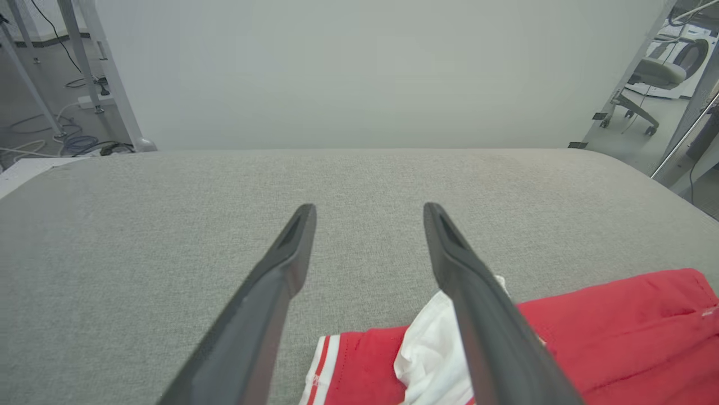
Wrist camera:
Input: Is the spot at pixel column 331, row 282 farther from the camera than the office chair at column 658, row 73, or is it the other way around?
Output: The office chair at column 658, row 73
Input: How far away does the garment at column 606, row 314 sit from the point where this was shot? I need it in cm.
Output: 24.6 centimeters
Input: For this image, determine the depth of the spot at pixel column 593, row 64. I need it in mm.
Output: 646 millimeters
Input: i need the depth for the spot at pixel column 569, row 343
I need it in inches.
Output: 8.8 inches
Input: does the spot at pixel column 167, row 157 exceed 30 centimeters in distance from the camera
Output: Yes
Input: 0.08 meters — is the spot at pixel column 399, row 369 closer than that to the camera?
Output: No
